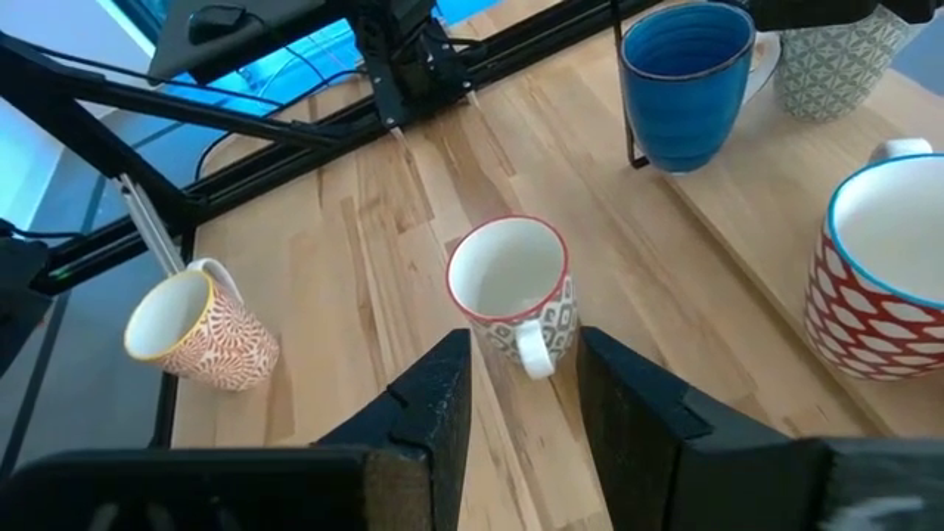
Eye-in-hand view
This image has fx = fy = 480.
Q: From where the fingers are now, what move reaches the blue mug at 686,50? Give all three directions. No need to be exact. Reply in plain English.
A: 146 mm right, 82 mm up and 303 mm forward in the gripper frame.
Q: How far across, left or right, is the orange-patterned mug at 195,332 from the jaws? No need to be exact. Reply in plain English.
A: Best guess: 242 mm left.
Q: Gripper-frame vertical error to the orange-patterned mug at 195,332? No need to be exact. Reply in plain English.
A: In the gripper frame, the vertical correction needed to align with the orange-patterned mug at 195,332 is 130 mm down.
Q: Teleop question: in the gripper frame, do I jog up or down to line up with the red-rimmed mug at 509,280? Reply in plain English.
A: For pointing at the red-rimmed mug at 509,280, the required vertical shift in the gripper frame is down.
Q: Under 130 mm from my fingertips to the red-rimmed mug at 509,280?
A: no
